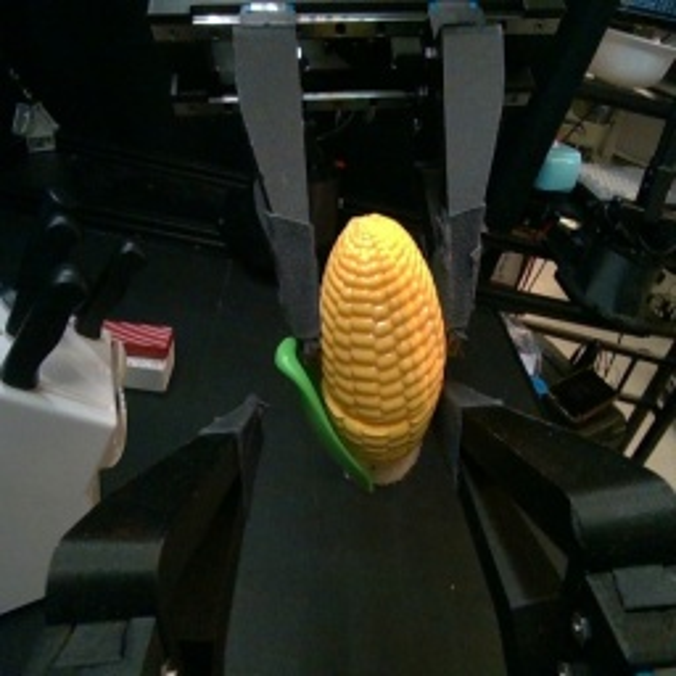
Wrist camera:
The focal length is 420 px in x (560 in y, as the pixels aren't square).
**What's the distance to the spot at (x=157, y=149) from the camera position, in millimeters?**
It's 584 millimeters away.

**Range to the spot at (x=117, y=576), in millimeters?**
It's roughly 69 millimeters from the lens.

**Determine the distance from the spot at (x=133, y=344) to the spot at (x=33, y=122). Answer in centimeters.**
About 41.1 centimeters.

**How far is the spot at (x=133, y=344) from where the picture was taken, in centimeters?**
Close to 33.3 centimeters.

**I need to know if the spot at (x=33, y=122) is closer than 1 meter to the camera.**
yes

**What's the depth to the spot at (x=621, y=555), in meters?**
0.071 meters from the camera.

